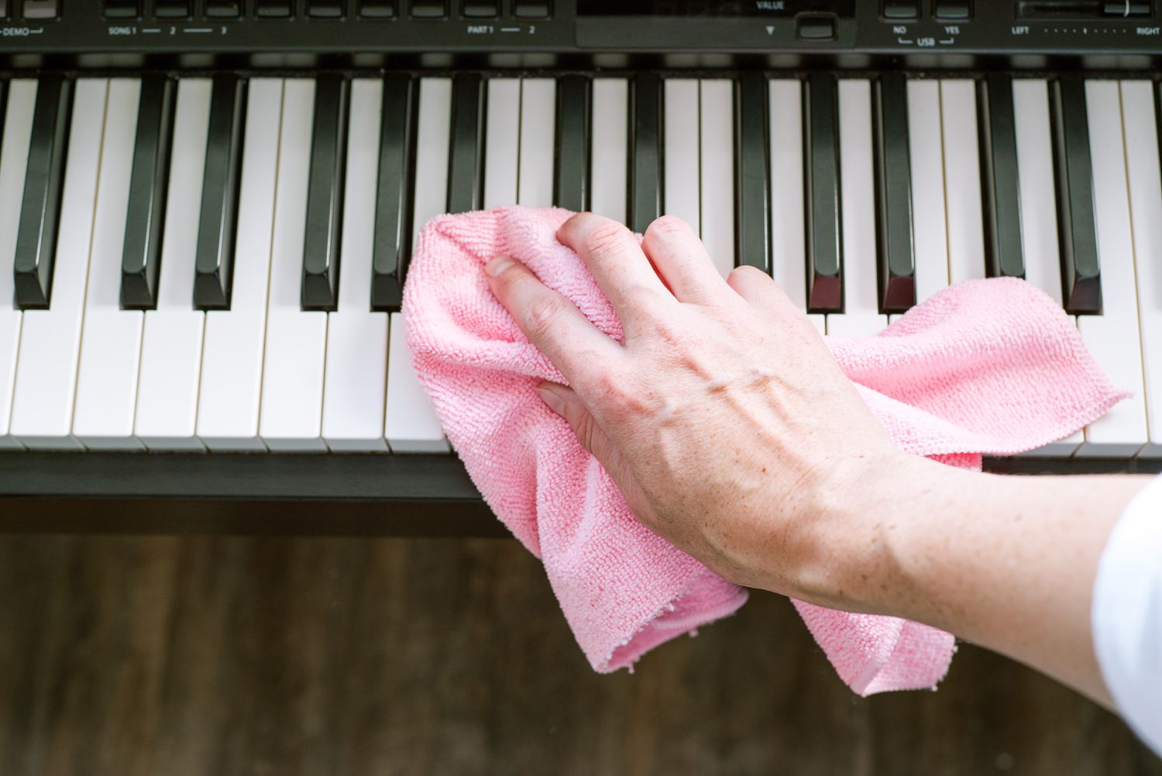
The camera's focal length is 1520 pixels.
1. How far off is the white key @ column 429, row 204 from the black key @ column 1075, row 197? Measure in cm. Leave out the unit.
24.6
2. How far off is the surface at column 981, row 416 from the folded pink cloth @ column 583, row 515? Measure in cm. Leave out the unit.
15.1
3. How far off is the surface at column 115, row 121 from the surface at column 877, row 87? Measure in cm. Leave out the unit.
29.9
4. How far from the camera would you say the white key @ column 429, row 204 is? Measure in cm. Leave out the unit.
58.5
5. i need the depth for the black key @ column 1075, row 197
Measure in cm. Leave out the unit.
57.5
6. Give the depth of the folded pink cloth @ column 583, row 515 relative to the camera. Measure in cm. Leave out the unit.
54.5
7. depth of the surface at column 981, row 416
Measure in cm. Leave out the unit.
55.8
